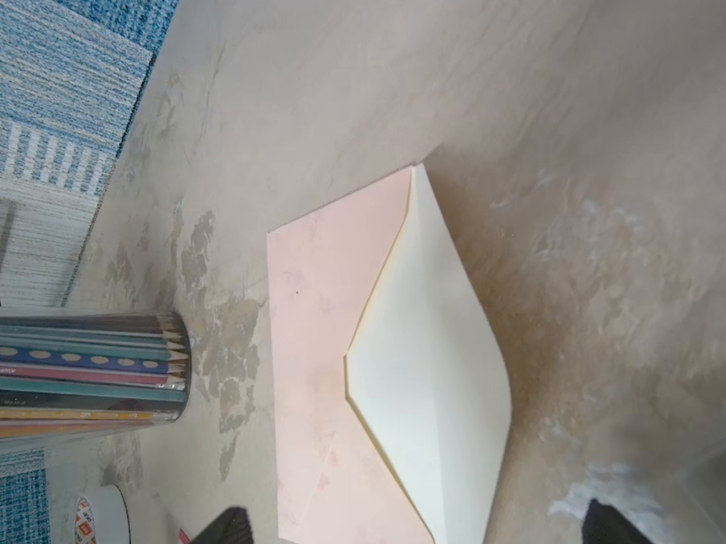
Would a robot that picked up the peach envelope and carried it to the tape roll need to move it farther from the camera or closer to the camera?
farther
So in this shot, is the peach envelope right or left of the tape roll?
right
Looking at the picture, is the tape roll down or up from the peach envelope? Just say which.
down
